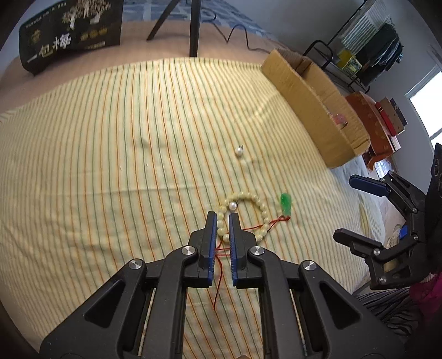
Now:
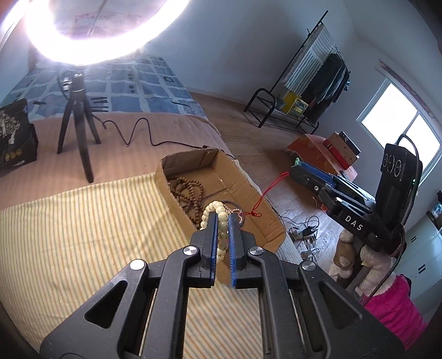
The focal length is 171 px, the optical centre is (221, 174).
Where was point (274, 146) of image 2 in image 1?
hidden
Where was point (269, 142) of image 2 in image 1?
hidden
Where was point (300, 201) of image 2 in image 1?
hidden
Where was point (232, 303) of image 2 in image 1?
[336, 191]
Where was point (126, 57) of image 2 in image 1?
out of view
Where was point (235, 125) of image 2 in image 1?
hidden
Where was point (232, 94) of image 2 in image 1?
[288, 41]
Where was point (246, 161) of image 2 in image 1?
hidden
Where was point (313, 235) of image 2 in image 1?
hidden
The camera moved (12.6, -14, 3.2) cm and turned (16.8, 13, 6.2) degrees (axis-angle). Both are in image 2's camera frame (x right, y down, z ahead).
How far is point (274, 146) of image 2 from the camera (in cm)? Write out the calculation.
Same point in image 1: hidden, so can't triangulate
Estimated depth ~ 163.9 cm
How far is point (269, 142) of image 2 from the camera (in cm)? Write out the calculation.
Same point in image 1: hidden, so can't triangulate
Estimated depth ~ 164.2 cm
